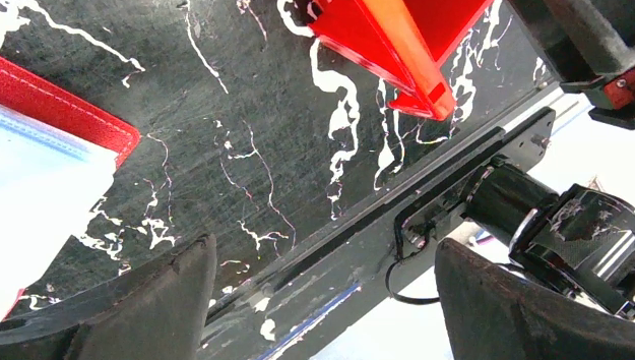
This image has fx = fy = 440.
How far does the spot at pixel x=262, y=134 sit from the spot at pixel x=247, y=264? (in mm) Answer: roughly 92 mm
Taking depth into account, what's the distance between the spot at pixel x=613, y=94 and the spot at pixel x=16, y=160? (in mm) Answer: My estimate is 193 mm.
What depth does the camera see the spot at pixel x=262, y=134 at? (in mm) Answer: About 227 mm from the camera.
